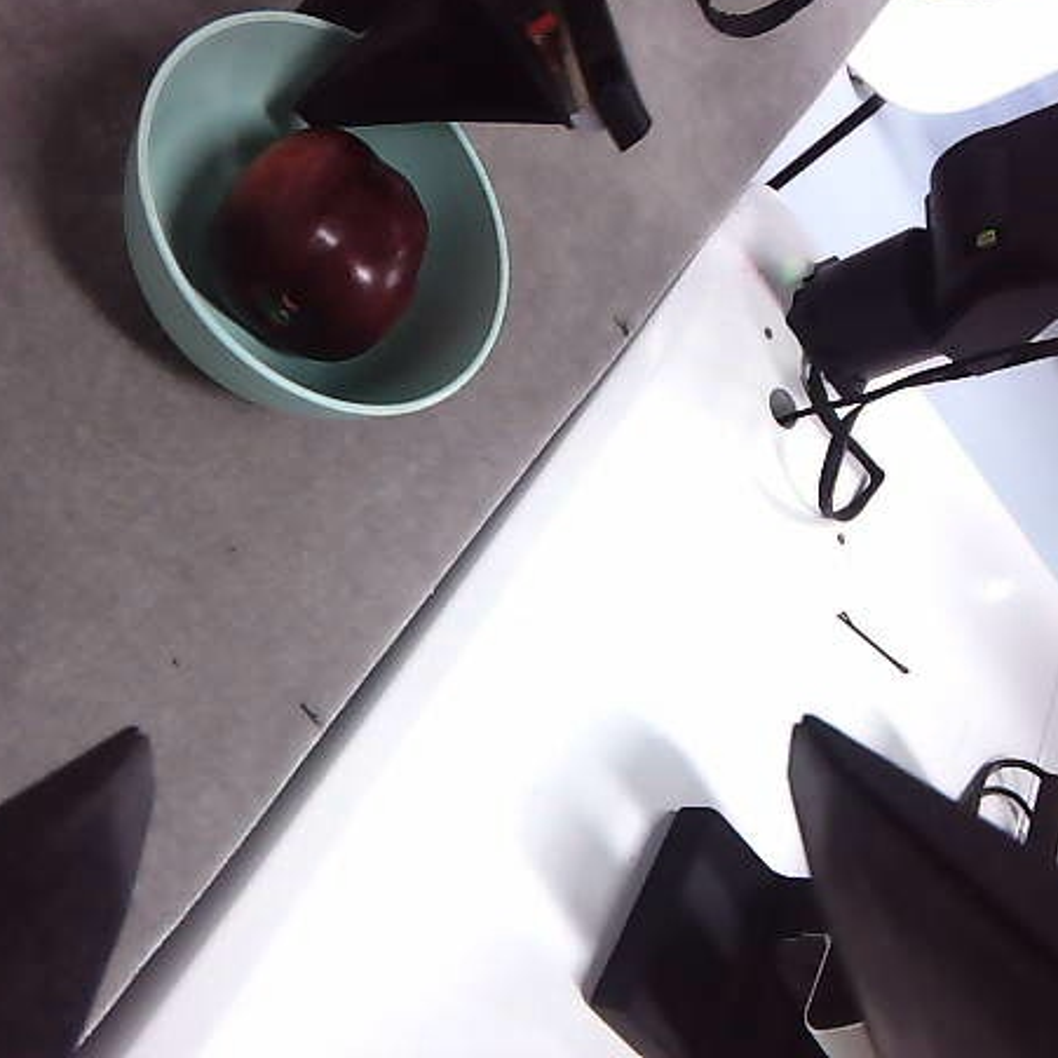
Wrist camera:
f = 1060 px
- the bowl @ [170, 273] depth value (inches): 11
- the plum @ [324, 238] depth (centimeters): 30
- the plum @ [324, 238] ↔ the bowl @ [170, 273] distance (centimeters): 5
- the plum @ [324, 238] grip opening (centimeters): 6
